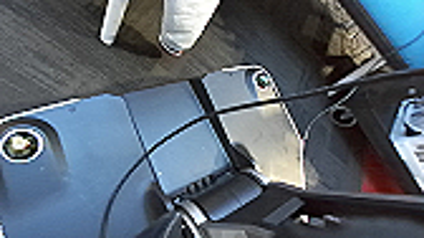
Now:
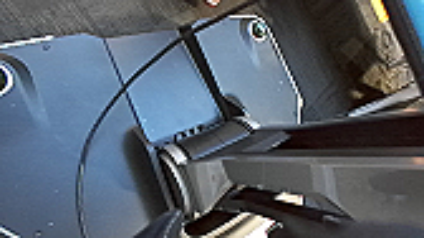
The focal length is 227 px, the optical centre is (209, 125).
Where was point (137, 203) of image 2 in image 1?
out of view
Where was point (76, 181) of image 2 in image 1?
out of view
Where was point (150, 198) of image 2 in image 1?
out of view
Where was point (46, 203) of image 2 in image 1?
out of view
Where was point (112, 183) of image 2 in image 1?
out of view
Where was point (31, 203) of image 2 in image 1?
out of view
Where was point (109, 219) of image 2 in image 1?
out of view
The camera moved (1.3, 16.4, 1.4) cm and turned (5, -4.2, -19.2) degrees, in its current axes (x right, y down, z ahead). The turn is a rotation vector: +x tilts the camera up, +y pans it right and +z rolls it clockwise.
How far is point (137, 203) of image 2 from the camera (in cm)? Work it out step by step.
In image 1: out of view, so can't triangulate
Depth ~ 37.0 cm
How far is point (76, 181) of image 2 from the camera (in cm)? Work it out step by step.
In image 1: out of view, so can't triangulate
Depth ~ 33.7 cm
